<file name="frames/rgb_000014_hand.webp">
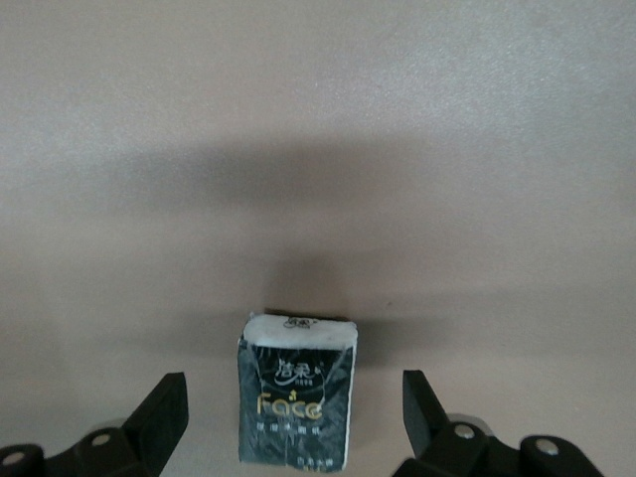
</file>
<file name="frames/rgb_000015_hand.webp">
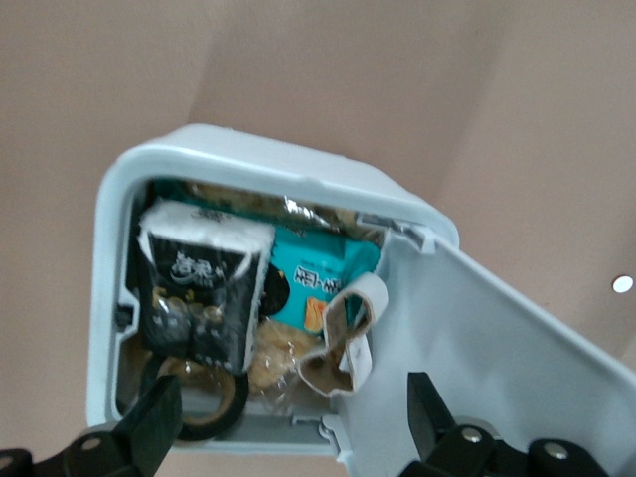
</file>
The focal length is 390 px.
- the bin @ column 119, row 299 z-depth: 0.160 metres.
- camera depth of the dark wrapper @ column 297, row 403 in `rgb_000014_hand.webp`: 0.180 metres.
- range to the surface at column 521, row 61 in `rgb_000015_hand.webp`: 0.258 metres.
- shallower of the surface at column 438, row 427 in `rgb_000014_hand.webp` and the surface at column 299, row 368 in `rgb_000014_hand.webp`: The surface at column 438, row 427 in `rgb_000014_hand.webp`.
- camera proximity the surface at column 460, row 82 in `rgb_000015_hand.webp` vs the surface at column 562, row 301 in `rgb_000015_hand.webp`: The surface at column 460, row 82 in `rgb_000015_hand.webp`.
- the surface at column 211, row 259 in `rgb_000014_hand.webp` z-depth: 0.193 metres.
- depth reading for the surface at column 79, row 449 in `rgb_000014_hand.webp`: 0.101 metres.
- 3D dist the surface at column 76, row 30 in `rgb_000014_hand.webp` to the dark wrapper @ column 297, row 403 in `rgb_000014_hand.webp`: 0.196 metres.
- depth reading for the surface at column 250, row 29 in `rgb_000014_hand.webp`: 0.160 metres.
